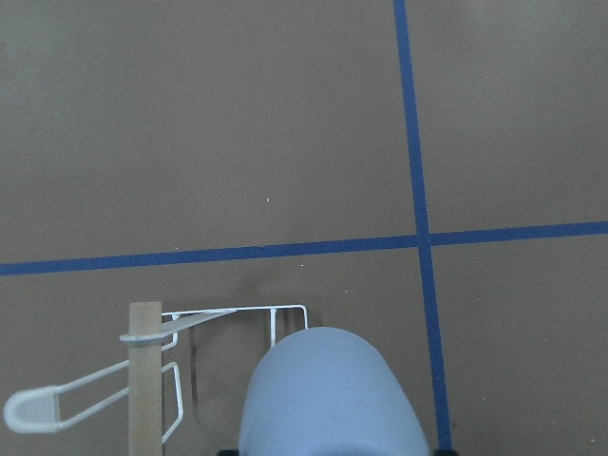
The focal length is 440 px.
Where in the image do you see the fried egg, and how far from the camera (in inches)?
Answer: There isn't a fried egg in this view.
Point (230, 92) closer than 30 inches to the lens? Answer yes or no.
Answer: yes
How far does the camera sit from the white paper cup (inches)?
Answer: I can't answer that: there isn't a white paper cup in the photo.
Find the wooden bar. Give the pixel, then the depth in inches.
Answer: (145, 381), 7.4 inches
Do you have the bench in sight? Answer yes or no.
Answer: no
